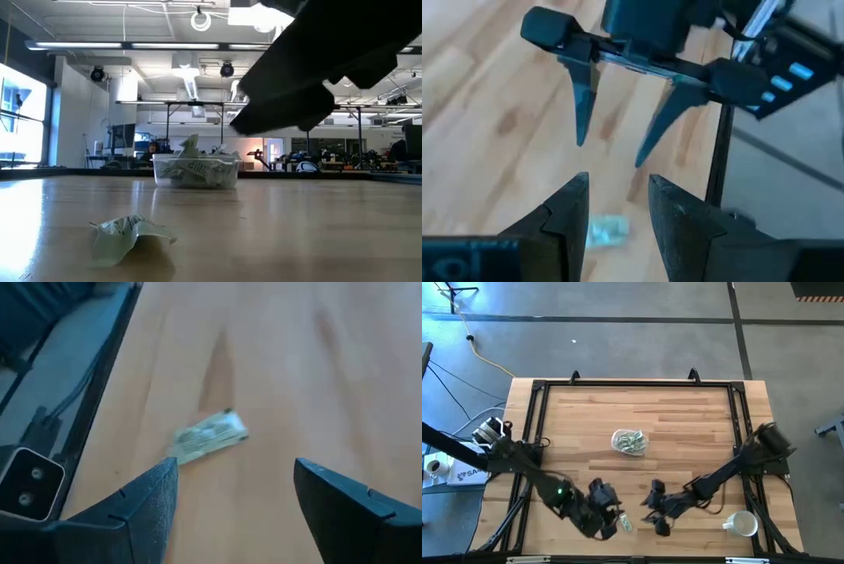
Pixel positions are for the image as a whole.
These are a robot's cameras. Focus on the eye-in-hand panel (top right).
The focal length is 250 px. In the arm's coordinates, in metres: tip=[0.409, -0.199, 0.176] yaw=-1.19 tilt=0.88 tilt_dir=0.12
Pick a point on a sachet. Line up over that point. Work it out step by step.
Sachet: at (607, 231)
Going straight down, the gripper lands at: (558, 238)
Offset right in the image ≈ 0.048 m
Offset up in the image ≈ 0.008 m
Image right, in the arm's axes = (cos(yaw), sin(yaw)) = (cos(-1.19), sin(-1.19)) = (0.372, -0.928)
Image up, in the arm's axes = (-sin(yaw), cos(yaw)) = (0.928, 0.372)
Move = offset right × image right + offset up × image up = 0.048 × (0.372, -0.928) + 0.008 × (0.928, 0.372) = (0.025, -0.042) m
Target = tip + move = (0.409, -0.199) + (0.025, -0.042) = (0.434, -0.241) m
Distance to move = √(0.025² + (-0.042)²) = 0.049 m
Already lined up (within 0.02 m)? 0.049 ≥ 0.02, so no
